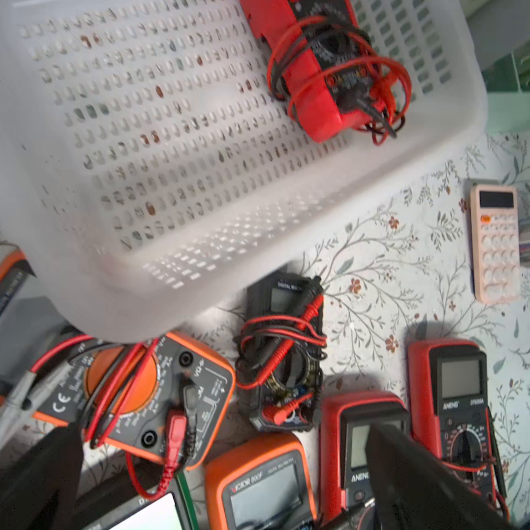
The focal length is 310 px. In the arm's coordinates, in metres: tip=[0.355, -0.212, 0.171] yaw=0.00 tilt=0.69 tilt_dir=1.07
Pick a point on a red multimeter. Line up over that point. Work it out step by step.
Red multimeter: at (352, 412)
Where the gripper would land: (156, 372)
Error right in the picture ≈ 0.173 m
Error up in the picture ≈ -0.047 m
Picture right, in the arm's axes = (cos(yaw), sin(yaw)) = (cos(0.00), sin(0.00)) = (1.000, 0.000)
Picture up, in the arm's axes = (-sin(yaw), cos(yaw)) = (0.000, 1.000)
Move = error right * picture right + error up * picture up = 0.173 * (1.000, 0.000) + (-0.047) * (0.000, 1.000) = (0.173, -0.047) m
Goal = tip + move = (0.355, -0.212) + (0.173, -0.047) = (0.528, -0.259) m
Distance to move = sqrt(0.173^2 + (-0.047)^2) = 0.179 m
Lined up before the move (within 0.02 m)? 0.179 >= 0.02, so no
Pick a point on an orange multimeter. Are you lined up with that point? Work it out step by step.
Orange multimeter: at (258, 480)
Where the gripper would land: (156, 372)
Error right in the picture ≈ 0.075 m
Error up in the picture ≈ -0.078 m
Picture right, in the arm's axes = (cos(yaw), sin(yaw)) = (cos(0.00), sin(0.00)) = (1.000, 0.000)
Picture up, in the arm's axes = (-sin(yaw), cos(yaw)) = (0.000, 1.000)
Move = error right * picture right + error up * picture up = 0.075 * (1.000, 0.000) + (-0.078) * (0.000, 1.000) = (0.075, -0.078) m
Goal = tip + move = (0.355, -0.212) + (0.075, -0.078) = (0.430, -0.290) m
Distance to move = sqrt(0.075^2 + (-0.078)^2) = 0.108 m
Lined up (within 0.02 m)? 0.108 >= 0.02, so no
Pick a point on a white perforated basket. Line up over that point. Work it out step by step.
White perforated basket: at (158, 186)
Where the gripper would land: (156, 372)
Error right in the picture ≈ 0.004 m
Error up in the picture ≈ 0.130 m
Picture right, in the arm's axes = (cos(yaw), sin(yaw)) = (cos(0.00), sin(0.00)) = (1.000, 0.000)
Picture up, in the arm's axes = (-sin(yaw), cos(yaw)) = (0.000, 1.000)
Move = error right * picture right + error up * picture up = 0.004 * (1.000, 0.000) + 0.130 * (0.000, 1.000) = (0.004, 0.130) m
Goal = tip + move = (0.355, -0.212) + (0.004, 0.130) = (0.359, -0.082) m
Distance to move = sqrt(0.004^2 + 0.130^2) = 0.130 m
Lined up before the move (within 0.02 m)? 0.130 >= 0.02, so no
